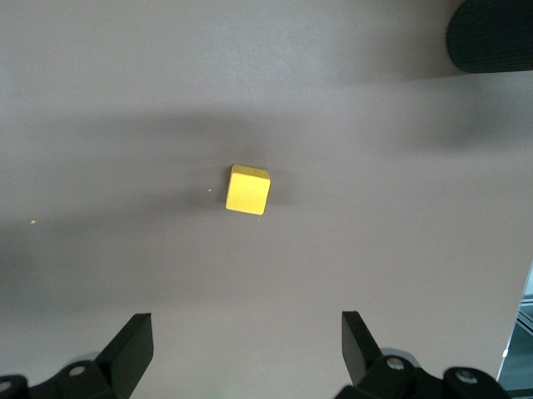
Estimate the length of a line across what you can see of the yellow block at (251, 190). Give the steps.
Physical size ≈ 4.9 cm
Edges: (229, 186), (267, 193)
Apparent size = √((267 − 229)² + (193 − 186)²) = 39 px
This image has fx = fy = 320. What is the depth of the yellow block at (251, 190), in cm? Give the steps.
Distance from the camera = focal length × physical size ÷ apparent size = 320 × 4.9 ÷ 39 = 40.2 cm
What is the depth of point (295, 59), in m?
0.407
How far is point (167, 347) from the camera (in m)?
0.533
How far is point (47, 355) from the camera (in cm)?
51.6
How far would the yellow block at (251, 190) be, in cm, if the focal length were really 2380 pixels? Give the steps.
Distance from the camera = focal length × physical size ÷ apparent size = 2380 × 4.9 ÷ 39 = 299.0 cm
